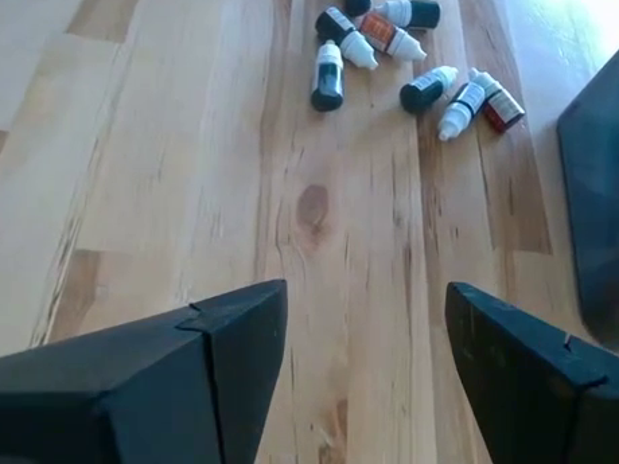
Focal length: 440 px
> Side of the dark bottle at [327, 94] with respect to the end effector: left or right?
left
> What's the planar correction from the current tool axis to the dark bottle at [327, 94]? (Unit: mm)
13 mm to the left, then 37 mm up
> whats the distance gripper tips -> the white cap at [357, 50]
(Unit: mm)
211 mm
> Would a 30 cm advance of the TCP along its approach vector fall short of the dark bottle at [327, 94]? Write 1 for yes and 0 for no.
0
